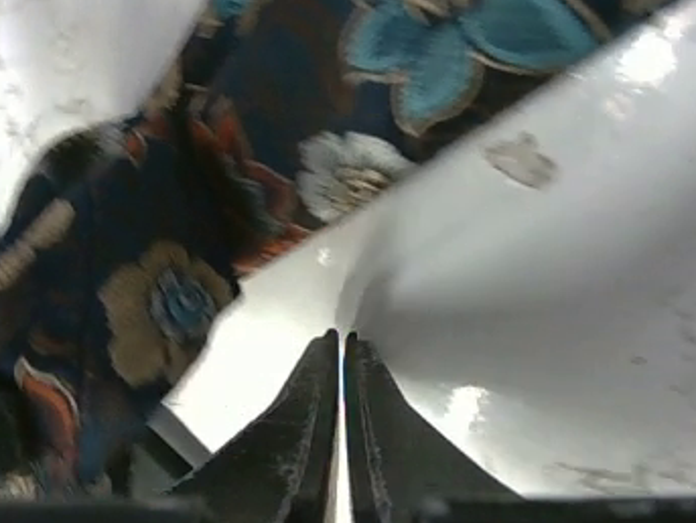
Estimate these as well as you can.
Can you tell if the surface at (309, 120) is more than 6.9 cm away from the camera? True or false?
True.
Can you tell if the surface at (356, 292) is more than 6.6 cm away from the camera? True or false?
True.
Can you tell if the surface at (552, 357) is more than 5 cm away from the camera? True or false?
True.
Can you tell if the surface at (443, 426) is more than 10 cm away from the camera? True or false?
True.
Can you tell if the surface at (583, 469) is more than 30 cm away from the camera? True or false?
False.
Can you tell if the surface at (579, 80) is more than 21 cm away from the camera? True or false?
False.
